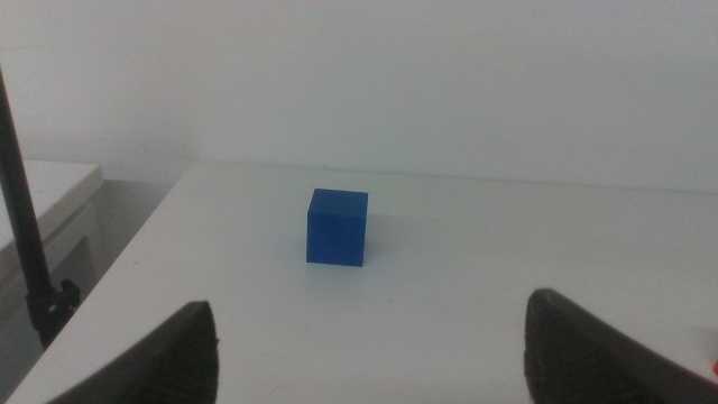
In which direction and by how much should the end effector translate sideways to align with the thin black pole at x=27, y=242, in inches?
Left 11.3 inches

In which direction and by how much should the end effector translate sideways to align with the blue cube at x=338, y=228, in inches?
Left 0.8 inches

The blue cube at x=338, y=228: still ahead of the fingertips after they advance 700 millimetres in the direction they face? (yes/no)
No

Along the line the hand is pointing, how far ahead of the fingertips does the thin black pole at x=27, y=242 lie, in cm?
29.4 centimetres

